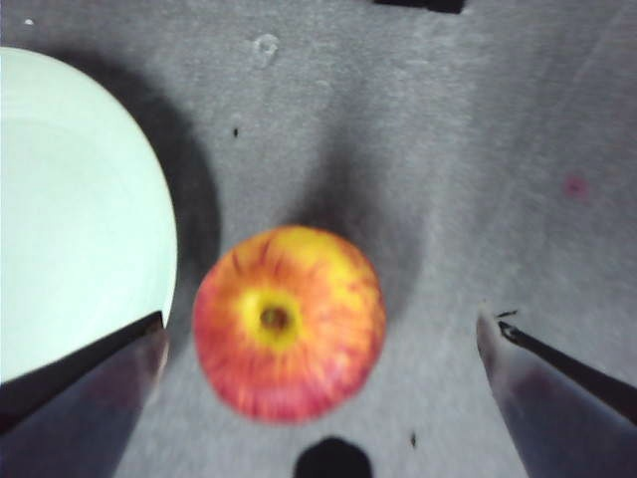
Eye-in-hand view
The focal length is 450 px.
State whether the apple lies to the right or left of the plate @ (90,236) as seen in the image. Right.
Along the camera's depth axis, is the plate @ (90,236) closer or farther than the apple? Farther.
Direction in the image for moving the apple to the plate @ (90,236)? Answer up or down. Up.
